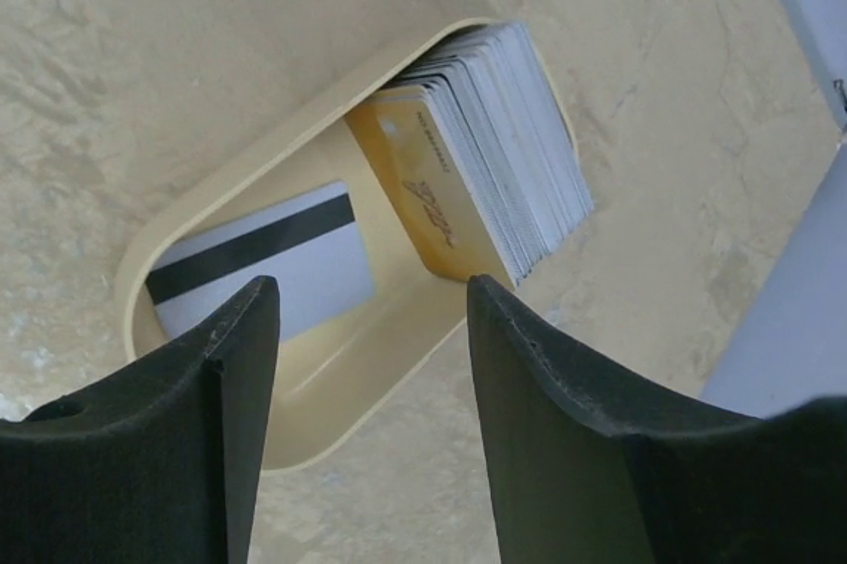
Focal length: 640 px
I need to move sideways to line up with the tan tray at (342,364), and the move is 0.014 meters to the left.
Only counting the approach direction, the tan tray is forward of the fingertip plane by 0.043 meters.
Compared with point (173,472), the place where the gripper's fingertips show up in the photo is higher.
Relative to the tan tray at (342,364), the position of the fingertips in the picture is higher.
